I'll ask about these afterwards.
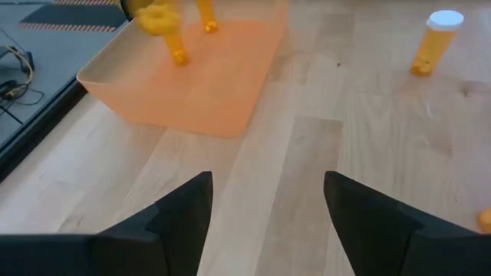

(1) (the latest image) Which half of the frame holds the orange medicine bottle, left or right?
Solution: right
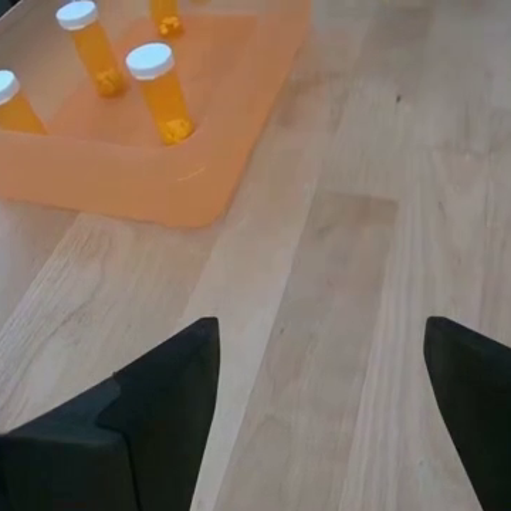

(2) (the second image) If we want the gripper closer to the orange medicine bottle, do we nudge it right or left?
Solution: left
